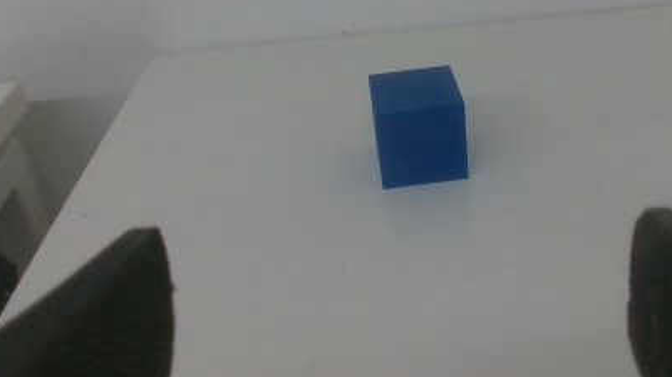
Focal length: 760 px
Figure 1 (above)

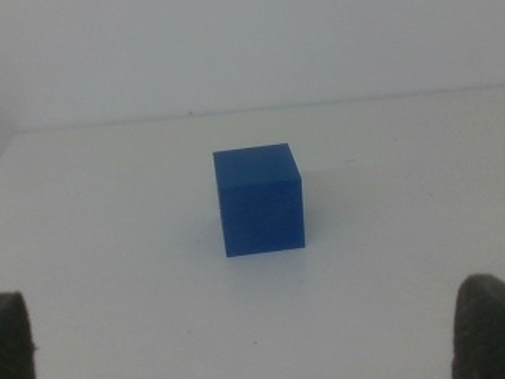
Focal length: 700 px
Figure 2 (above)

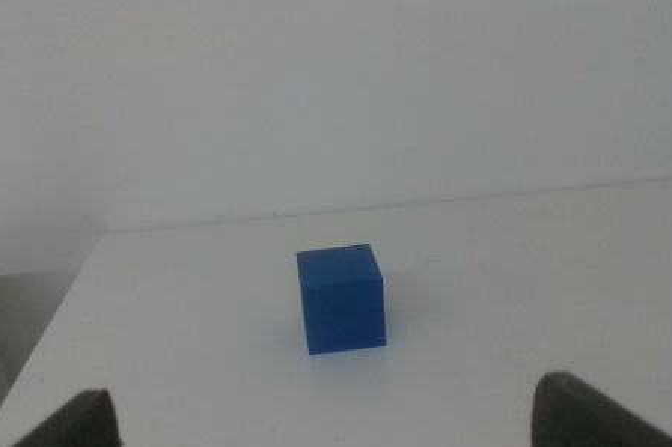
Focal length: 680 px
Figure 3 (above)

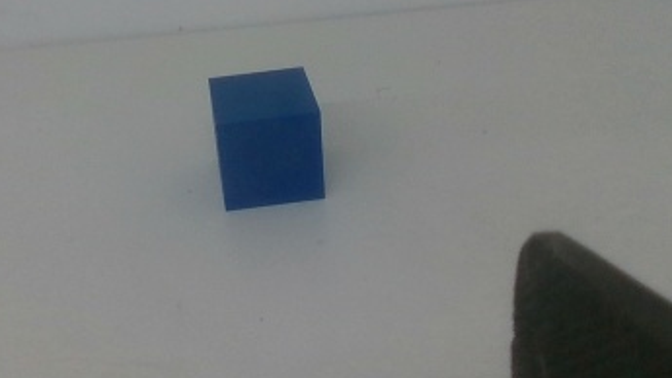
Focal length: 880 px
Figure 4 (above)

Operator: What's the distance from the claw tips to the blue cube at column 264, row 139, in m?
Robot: 0.299 m
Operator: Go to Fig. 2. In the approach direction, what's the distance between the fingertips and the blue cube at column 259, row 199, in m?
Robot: 0.281 m
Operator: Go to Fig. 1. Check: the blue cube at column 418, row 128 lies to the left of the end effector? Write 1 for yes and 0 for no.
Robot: 0
